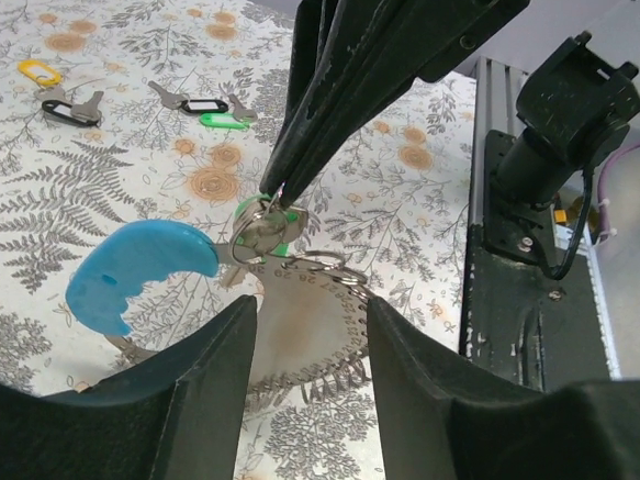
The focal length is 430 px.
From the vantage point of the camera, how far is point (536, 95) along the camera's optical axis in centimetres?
36.6

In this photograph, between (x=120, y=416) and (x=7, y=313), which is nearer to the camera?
(x=120, y=416)

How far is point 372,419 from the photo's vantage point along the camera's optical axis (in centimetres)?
27.4

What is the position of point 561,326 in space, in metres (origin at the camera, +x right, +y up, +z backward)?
(0.200, -0.072, -0.350)

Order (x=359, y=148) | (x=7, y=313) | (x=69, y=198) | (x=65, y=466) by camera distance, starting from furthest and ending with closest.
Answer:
(x=359, y=148), (x=69, y=198), (x=7, y=313), (x=65, y=466)

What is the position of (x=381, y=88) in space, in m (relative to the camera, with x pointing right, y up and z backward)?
(0.016, 0.040, -0.115)

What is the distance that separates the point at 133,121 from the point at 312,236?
0.21 metres

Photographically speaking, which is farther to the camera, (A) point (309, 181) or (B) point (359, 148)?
(B) point (359, 148)

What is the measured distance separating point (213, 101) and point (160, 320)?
0.26 metres

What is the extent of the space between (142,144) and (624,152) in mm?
591

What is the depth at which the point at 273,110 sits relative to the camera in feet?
1.53

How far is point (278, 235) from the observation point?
144 mm

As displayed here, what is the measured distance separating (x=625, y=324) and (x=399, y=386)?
1.223 ft

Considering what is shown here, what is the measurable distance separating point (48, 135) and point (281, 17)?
0.38 m

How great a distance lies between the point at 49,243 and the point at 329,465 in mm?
247

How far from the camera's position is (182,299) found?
301 mm

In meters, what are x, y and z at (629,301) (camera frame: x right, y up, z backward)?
(0.285, -0.057, -0.387)

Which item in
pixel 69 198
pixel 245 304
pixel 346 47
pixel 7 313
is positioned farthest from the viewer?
pixel 69 198

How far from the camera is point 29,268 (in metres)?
0.29

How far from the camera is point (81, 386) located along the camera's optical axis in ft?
0.82

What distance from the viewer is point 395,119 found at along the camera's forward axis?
505 millimetres

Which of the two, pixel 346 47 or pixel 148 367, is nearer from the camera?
pixel 148 367

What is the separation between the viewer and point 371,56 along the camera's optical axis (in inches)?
4.40
